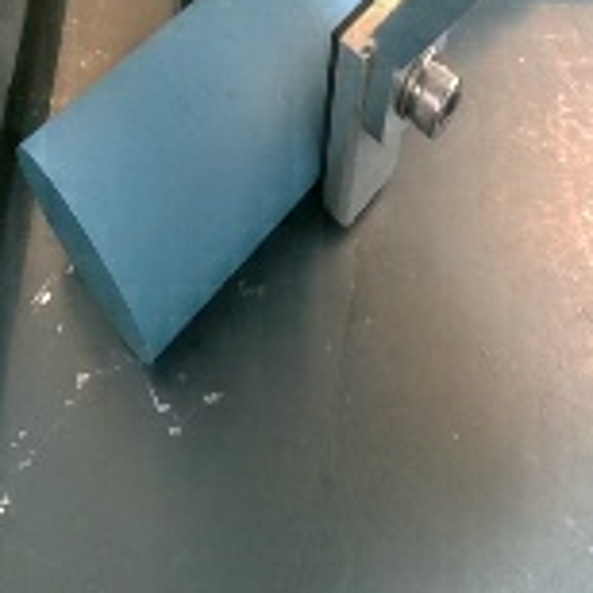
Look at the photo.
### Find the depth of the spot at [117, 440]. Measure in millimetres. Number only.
119

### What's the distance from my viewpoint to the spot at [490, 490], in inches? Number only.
4.8

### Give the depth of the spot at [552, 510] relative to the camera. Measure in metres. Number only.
0.122

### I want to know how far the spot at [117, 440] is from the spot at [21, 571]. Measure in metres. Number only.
0.024

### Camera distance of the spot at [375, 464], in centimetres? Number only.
12.2

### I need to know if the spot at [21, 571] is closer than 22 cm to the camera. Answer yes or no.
Yes.

